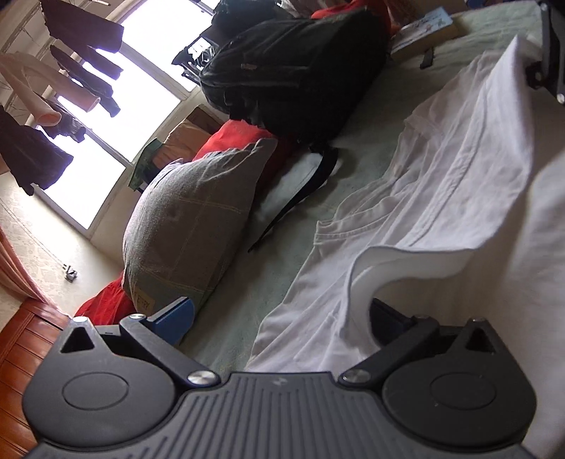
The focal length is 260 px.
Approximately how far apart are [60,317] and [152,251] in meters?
1.138

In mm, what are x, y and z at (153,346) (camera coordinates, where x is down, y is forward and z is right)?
(34, 72, -40)

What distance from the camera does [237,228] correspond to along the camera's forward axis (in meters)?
0.485

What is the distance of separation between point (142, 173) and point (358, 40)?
1.553 m

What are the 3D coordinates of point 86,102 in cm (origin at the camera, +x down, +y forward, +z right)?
(-85.5, 115.2, -121.7)

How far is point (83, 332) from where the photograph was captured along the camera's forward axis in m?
0.072

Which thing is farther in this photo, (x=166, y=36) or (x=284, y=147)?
(x=166, y=36)

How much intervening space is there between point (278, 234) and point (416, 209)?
0.229 metres

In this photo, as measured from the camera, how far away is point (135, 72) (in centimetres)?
176.9

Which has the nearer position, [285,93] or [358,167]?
[358,167]

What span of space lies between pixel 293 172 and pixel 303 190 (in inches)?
4.41

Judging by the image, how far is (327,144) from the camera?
0.473m

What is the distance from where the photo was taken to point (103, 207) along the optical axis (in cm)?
198.0

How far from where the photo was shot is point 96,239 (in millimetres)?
2028

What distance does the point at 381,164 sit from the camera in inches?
12.13

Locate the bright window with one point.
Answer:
(148, 92)

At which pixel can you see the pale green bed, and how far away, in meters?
(268, 282), 0.336 meters

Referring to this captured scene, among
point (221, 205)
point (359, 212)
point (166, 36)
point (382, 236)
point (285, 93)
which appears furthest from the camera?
point (166, 36)

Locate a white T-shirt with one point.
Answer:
(434, 197)

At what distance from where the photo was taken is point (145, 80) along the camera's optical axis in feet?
6.008
